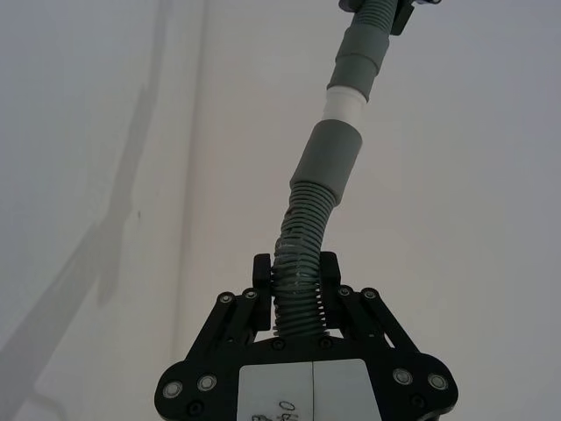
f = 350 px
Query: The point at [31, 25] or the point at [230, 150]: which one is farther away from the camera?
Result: I think the point at [230, 150].
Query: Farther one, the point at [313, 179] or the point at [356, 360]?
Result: The point at [313, 179], I'd say.
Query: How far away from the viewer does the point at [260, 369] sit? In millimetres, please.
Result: Estimated at 107 millimeters.
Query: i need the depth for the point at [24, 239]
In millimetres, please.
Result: 122 millimeters.
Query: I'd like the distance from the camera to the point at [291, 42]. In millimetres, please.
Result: 509 millimeters.
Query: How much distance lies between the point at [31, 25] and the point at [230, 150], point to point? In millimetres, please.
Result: That's roughly 375 millimeters.
